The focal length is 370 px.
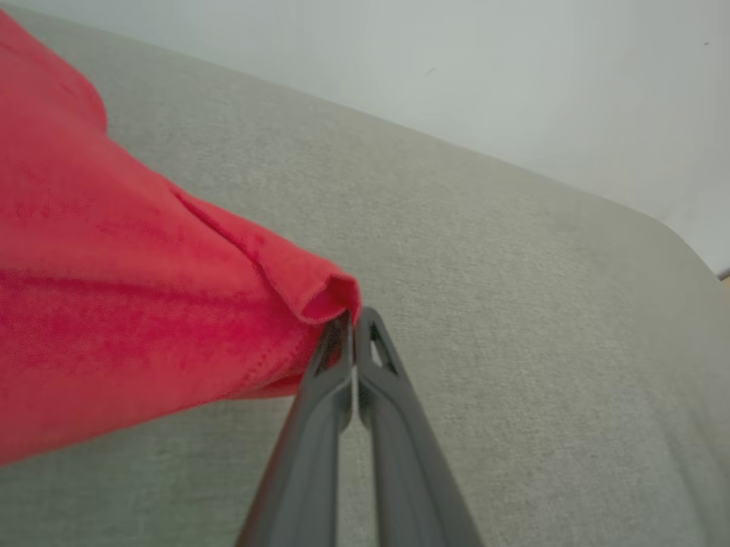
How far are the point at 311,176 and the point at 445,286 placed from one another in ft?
0.330

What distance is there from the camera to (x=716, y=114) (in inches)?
25.85

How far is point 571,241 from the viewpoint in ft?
1.090

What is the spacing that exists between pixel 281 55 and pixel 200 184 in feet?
1.175

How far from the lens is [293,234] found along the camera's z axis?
0.607 ft

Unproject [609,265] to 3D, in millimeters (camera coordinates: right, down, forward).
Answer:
(214, -7, 337)

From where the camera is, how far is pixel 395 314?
184 mm

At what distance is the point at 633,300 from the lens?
1.040ft

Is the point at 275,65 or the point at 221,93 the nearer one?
the point at 221,93

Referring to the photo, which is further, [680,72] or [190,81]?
[680,72]

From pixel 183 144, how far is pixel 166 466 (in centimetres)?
15.6

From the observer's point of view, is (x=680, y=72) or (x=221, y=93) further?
(x=680, y=72)

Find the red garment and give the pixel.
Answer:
(48, 289)

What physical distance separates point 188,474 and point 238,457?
1.5 cm

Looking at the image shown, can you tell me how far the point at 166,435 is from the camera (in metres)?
0.115

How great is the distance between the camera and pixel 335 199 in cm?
21.7

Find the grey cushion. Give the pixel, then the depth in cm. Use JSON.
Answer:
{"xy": [504, 304], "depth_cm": 22.7}

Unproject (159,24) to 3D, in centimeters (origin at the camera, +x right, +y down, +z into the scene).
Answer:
(-23.4, -28.5, 39.8)

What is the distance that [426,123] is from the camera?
0.574 meters
